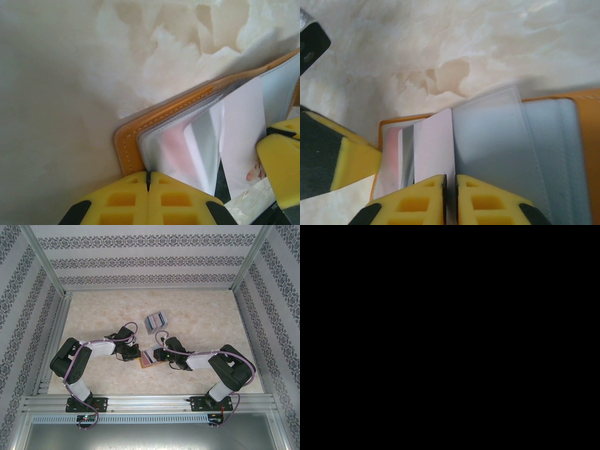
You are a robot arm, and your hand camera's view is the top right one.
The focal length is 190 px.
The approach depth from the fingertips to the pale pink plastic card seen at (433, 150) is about 2.5 cm.
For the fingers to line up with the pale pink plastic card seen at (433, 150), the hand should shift 1.1 cm to the left.
